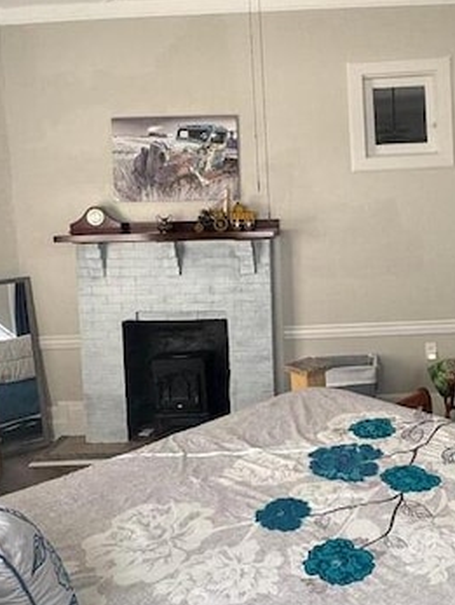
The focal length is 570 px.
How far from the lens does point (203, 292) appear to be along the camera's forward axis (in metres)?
4.02

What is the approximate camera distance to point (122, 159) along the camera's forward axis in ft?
13.1

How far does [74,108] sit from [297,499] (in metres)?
3.21

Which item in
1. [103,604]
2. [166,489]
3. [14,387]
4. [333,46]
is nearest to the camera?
[103,604]

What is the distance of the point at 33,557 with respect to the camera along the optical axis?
1.35 meters

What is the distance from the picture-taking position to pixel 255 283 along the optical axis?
3928mm

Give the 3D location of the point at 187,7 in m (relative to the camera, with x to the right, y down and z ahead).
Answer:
(-0.23, -1.99, 3.74)

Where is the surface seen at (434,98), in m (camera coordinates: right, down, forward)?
(1.42, -1.39, 3.53)

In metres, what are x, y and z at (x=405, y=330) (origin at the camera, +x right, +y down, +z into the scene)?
(1.28, 0.18, 3.86)

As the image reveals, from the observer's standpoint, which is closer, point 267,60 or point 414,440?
point 414,440

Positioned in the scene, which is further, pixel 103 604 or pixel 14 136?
pixel 14 136

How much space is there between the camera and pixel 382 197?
3728 mm

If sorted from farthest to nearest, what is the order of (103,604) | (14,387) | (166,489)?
(14,387) > (166,489) > (103,604)

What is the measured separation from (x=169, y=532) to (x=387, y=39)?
10.7 feet

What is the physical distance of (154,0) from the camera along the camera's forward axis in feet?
12.3

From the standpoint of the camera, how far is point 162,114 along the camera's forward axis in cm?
391

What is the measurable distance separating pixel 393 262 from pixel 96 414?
2.32 metres

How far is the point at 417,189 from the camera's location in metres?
3.66

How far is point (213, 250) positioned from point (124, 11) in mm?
1712

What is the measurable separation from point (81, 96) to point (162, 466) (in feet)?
9.37

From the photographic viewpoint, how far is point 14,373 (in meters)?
4.24

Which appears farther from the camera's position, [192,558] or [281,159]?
[281,159]

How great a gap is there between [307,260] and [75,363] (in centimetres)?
183
